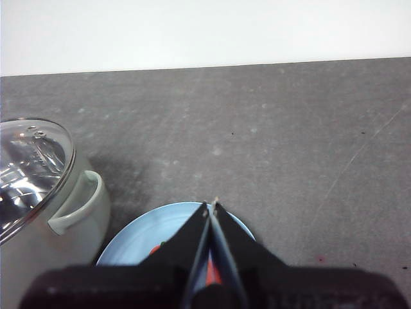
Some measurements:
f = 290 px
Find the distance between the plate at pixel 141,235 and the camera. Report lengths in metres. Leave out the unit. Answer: 0.392
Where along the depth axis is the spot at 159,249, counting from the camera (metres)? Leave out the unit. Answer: 0.087
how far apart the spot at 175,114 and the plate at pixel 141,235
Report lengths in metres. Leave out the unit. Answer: 0.299
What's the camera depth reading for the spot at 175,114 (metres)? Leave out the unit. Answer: 0.619
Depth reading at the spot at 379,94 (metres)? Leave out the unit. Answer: 0.579
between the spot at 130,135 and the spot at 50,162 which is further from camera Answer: spot at 130,135
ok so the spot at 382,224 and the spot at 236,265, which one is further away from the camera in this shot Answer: spot at 382,224
